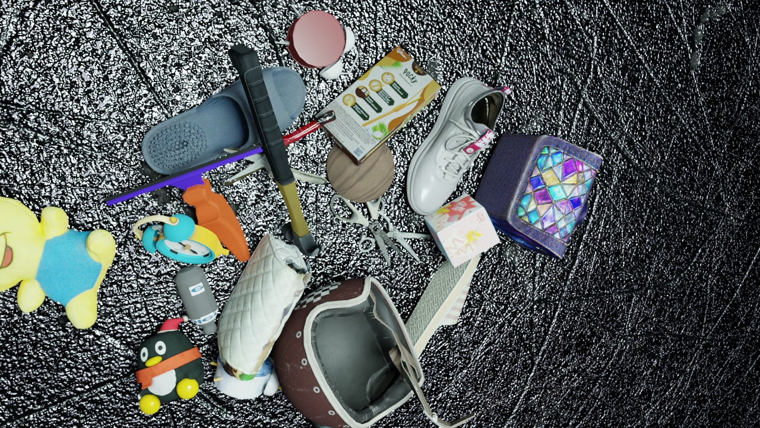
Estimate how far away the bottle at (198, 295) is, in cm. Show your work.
Opposite edges: (185, 266), (211, 334)
Physical size parallel to the image plane ≈ 11.2 cm
Size in pixels = √((211 − 185)² + (334 − 266)²) = 73 px
Focal length ≈ 540 px
Depth = focal length × physical size / size in pixels = 540 × 11.2 / 73 = 82.8 cm
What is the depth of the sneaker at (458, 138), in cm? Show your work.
Opposite edges: (486, 84), (417, 213)
Physical size parallel to the image plane ≈ 25.2 cm
Size in pixels = √((486 − 417)² + (213 − 84)²) = 146 px
Depth = focal length × physical size / size in pixels = 540 × 25.2 / 146 = 93.2 cm
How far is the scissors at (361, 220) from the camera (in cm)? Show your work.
Opposite edges: (336, 194), (390, 264)
Physical size parallel to the image plane ≈ 15.4 cm
Size in pixels = √((390 − 336)² + (264 − 194)²) = 88 px
Depth = focal length × physical size / size in pixels = 540 × 15.4 / 88 = 94.5 cm
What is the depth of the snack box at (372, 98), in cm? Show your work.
Opposite edges: (335, 142), (421, 67)
Physical size parallel to the image plane ≈ 18.8 cm
Size in pixels = √((421 − 335)² + (142 − 67)²) = 114 px
Depth = focal length × physical size / size in pixels = 540 × 18.8 / 114 = 89.1 cm
